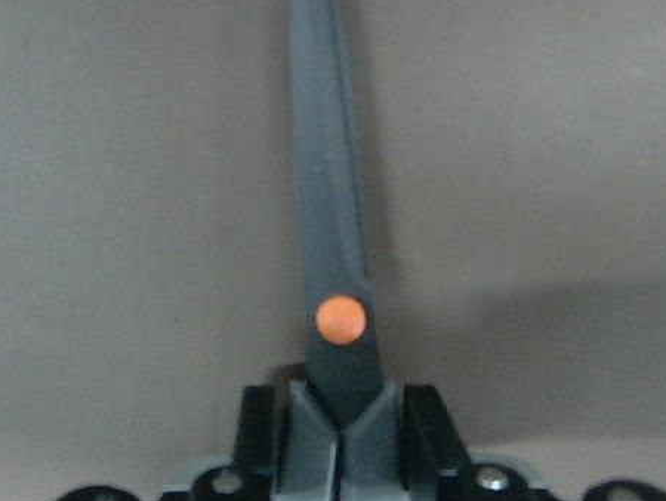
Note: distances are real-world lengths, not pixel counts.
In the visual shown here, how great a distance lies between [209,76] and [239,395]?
0.067m

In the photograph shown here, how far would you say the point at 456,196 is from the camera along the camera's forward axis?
0.141m

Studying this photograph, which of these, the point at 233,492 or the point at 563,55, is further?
the point at 563,55

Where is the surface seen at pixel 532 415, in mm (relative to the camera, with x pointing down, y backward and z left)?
(36, -154, -43)

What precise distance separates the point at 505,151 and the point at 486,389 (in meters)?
0.051

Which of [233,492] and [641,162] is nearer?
[233,492]

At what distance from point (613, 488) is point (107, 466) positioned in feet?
0.340

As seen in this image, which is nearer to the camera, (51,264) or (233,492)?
(233,492)

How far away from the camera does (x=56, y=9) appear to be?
0.428 feet

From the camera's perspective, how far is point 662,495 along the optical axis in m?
0.109

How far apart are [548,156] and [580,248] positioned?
21 millimetres

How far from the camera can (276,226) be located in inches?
5.56

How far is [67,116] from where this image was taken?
0.135 metres

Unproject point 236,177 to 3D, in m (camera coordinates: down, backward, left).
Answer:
(-0.015, -0.138, 0.020)

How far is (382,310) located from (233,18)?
0.216ft

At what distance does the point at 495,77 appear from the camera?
136 mm

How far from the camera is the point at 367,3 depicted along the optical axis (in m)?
0.131

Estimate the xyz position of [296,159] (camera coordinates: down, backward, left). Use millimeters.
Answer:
(-18, -134, 7)

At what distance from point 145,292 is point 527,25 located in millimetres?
92

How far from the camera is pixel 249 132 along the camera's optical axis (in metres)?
0.137

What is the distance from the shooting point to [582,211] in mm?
143
